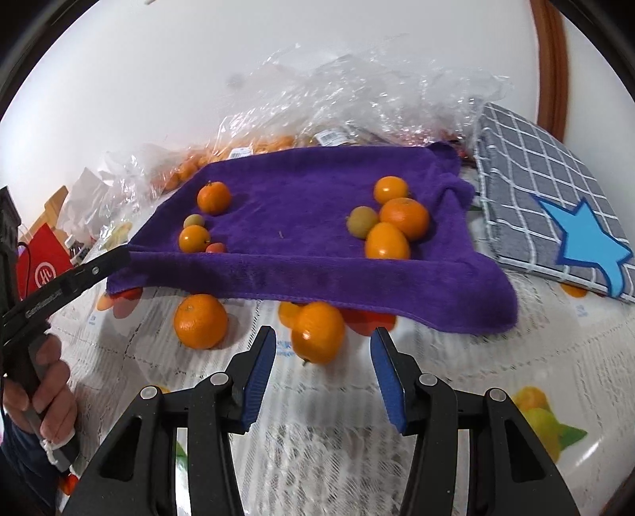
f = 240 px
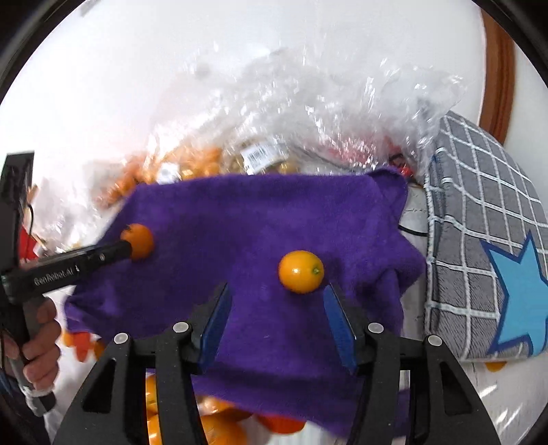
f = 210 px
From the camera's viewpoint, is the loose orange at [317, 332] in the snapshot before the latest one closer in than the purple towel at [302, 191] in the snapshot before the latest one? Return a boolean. true
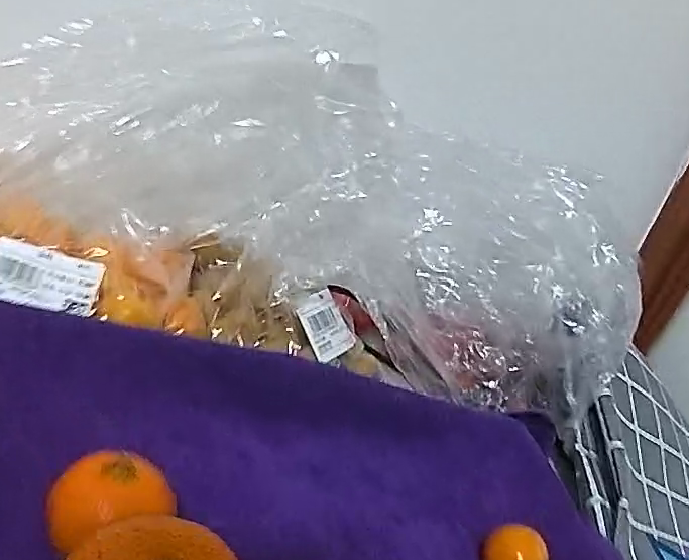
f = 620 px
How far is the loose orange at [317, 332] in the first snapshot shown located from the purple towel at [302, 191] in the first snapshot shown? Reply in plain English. A straight line from the loose orange at [317, 332] in the first snapshot shown to the purple towel at [302, 191] in the first snapshot shown would be 198 millimetres long.
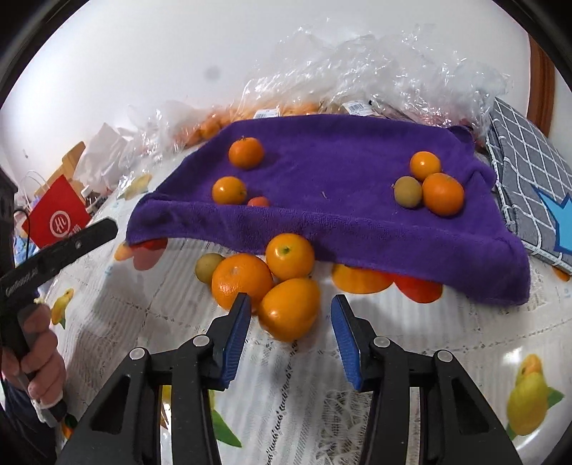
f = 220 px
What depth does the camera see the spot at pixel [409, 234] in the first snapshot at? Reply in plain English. The camera depth at the spot at pixel [409, 234] in the first snapshot is 181 millimetres.
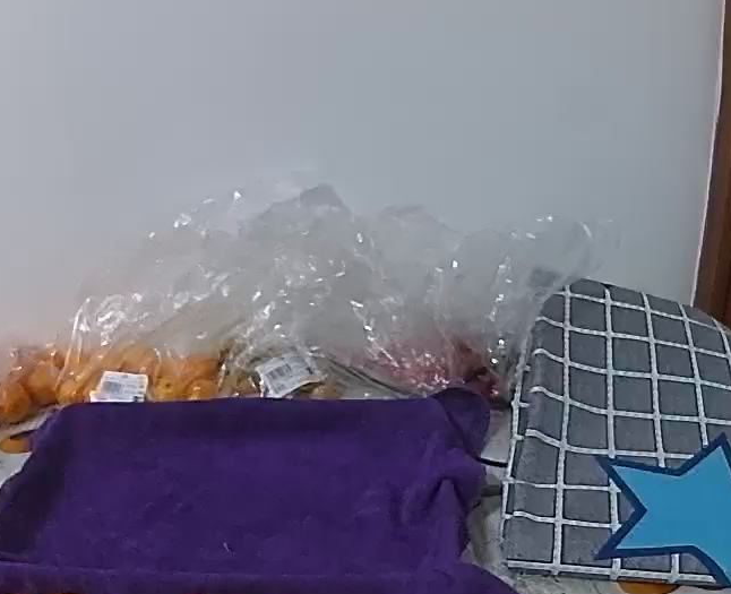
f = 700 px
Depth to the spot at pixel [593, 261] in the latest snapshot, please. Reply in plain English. The distance between the lens and the spot at pixel [593, 261] in the latest snapshot is 613 millimetres.
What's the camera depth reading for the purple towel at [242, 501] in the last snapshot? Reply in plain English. The camera is separated from the purple towel at [242, 501] in the last snapshot by 501 millimetres.
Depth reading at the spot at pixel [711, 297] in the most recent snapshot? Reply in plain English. The picture puts the spot at pixel [711, 297] in the most recent snapshot at a depth of 747 millimetres.
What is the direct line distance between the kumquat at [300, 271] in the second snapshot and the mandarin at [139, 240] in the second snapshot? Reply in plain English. The distance separating the kumquat at [300, 271] in the second snapshot and the mandarin at [139, 240] in the second snapshot is roughly 180 millimetres.
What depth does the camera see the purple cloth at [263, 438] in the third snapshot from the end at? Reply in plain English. From the lens, the purple cloth at [263, 438] in the third snapshot from the end is about 281 millimetres away.
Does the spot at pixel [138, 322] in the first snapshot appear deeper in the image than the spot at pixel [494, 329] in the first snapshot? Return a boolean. true
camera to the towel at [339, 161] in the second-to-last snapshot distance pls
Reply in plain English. From the lens, the towel at [339, 161] in the second-to-last snapshot is about 236 millimetres away.
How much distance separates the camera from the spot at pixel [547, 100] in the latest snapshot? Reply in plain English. The camera sees the spot at pixel [547, 100] in the latest snapshot at a depth of 689 millimetres.
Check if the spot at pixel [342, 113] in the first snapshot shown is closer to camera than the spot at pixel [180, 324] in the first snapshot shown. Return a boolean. false
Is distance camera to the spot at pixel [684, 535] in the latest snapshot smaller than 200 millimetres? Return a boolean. false
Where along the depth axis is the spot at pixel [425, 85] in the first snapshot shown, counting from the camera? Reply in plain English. The estimated depth of the spot at pixel [425, 85] in the first snapshot shown from the camera is 231 millimetres.
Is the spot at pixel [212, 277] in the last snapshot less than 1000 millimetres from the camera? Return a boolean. true
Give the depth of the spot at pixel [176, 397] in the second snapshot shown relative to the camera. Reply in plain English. Along the camera's viewing axis, the spot at pixel [176, 397] in the second snapshot shown is 41 millimetres out.
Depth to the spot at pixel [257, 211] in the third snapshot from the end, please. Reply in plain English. From the lens, the spot at pixel [257, 211] in the third snapshot from the end is about 364 millimetres away.
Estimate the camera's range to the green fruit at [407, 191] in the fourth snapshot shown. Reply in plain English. The z-distance from the camera to the green fruit at [407, 191] in the fourth snapshot shown is 161 millimetres.
